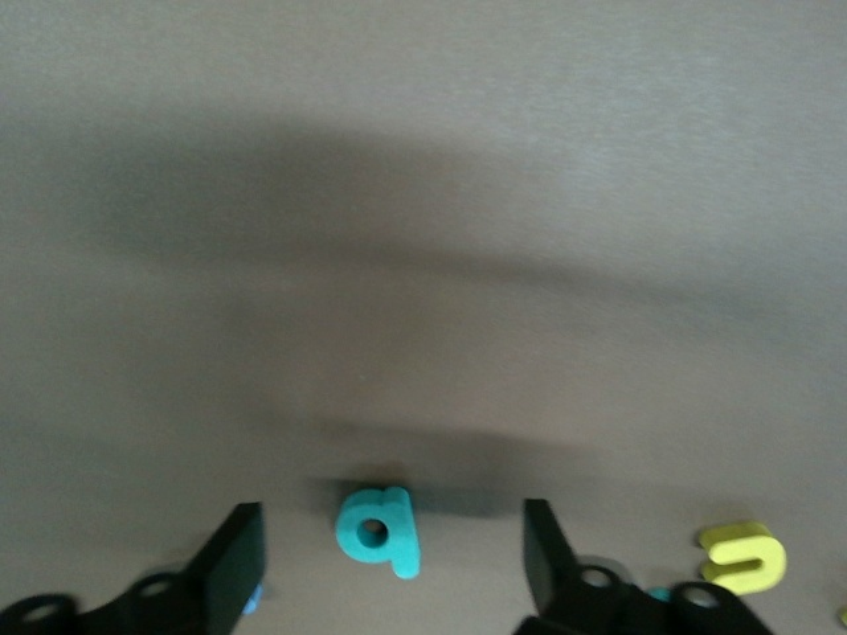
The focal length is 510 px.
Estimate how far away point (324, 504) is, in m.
0.169
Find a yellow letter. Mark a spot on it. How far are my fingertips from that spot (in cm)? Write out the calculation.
Where the fingertips would meet: pixel (395, 517), depth ≈ 16.4 cm
Yellow letter: pixel (741, 557), depth ≈ 16.7 cm
Ahead = object depth − fingertip depth = 16.7 − 16.4 = 0.3 cm
Right of the fingertips ≈ 11.4 cm
Down from the fingertips ≈ 1.5 cm
Total distance = √(ahead² + right² + down²) = √(0.3² + 11.4² + 1.5²) = 11.5 cm
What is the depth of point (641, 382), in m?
0.154
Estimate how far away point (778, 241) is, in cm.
14.0
